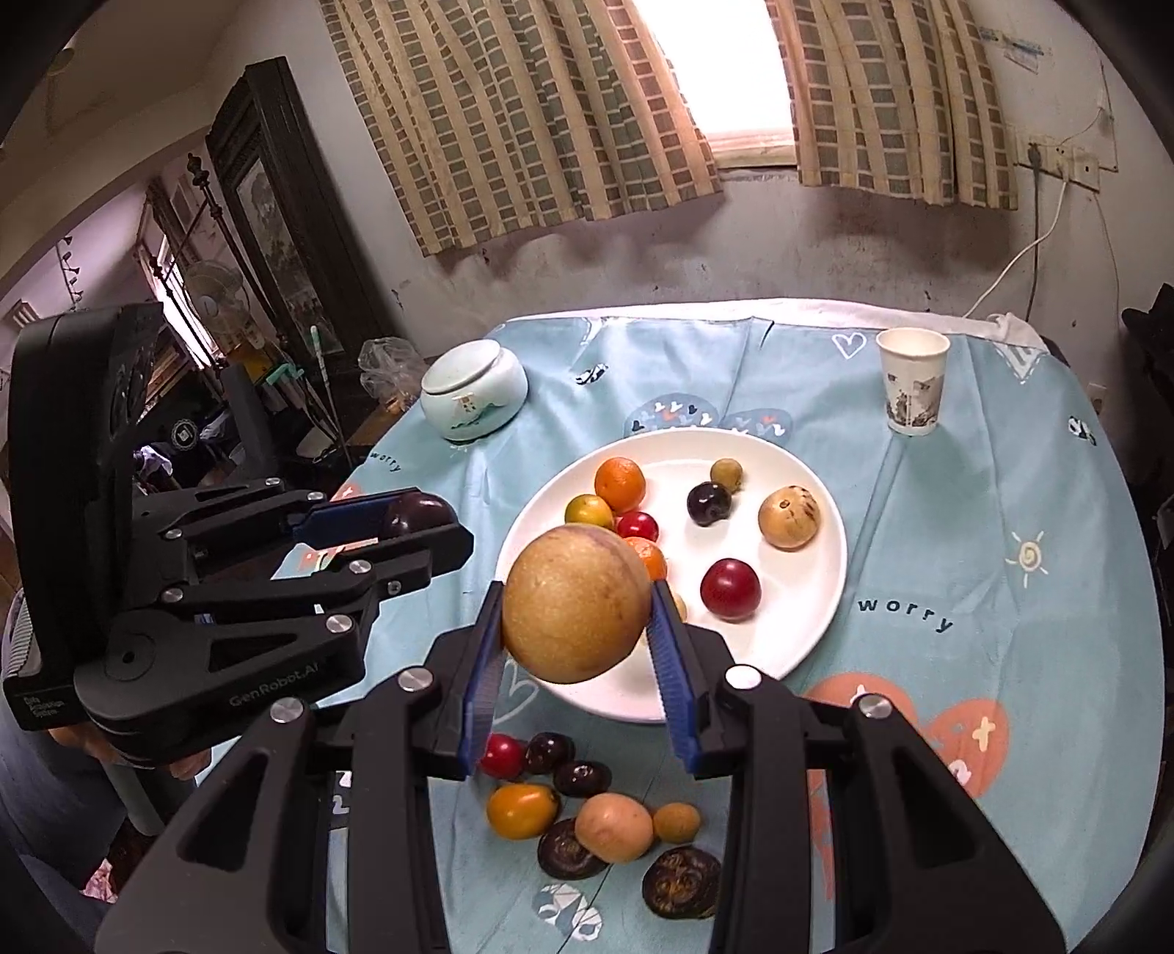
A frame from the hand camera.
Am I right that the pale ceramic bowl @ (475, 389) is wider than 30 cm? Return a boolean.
false
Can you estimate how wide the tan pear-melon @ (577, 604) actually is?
roughly 3.4 cm
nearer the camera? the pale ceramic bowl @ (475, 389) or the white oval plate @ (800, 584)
the white oval plate
